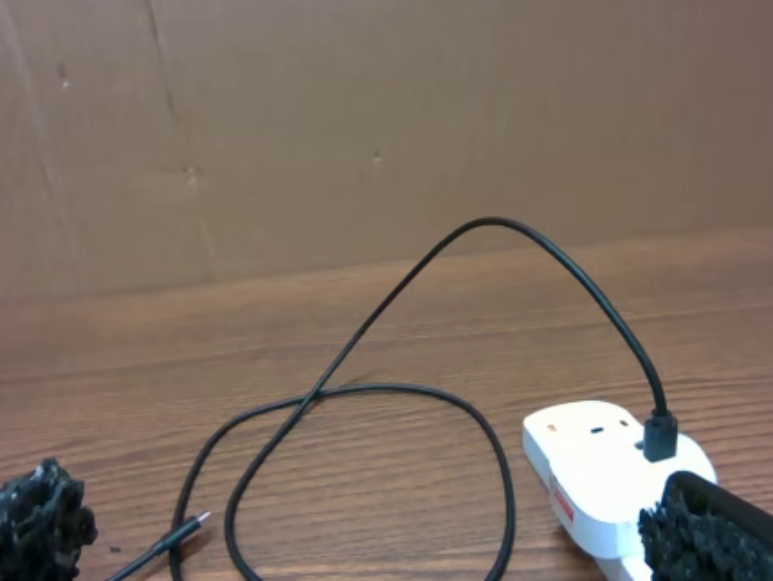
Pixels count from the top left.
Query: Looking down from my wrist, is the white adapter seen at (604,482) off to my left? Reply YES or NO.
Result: NO
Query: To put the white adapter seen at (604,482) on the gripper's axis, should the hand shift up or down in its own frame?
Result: down
